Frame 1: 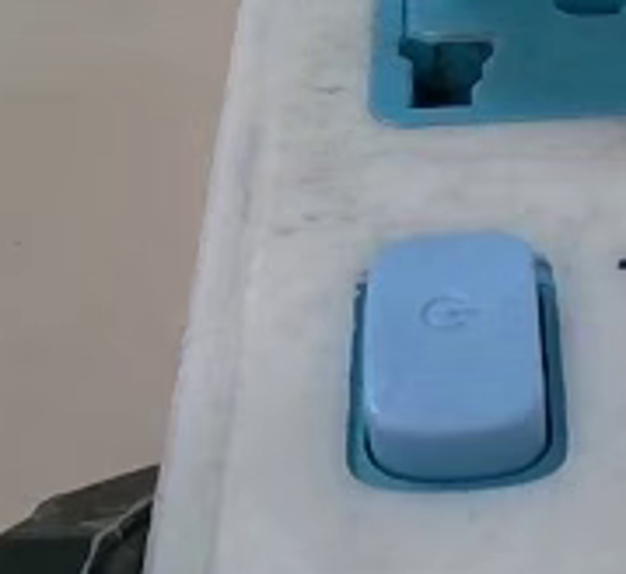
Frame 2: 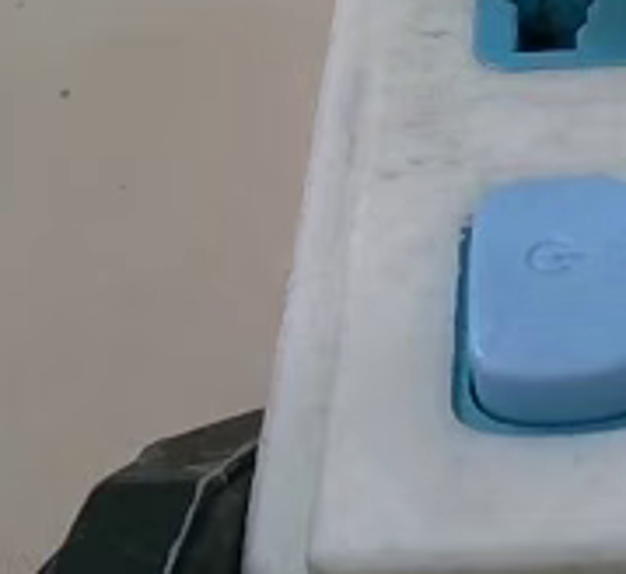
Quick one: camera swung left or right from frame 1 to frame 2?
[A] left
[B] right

A

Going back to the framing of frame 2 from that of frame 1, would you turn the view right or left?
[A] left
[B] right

A

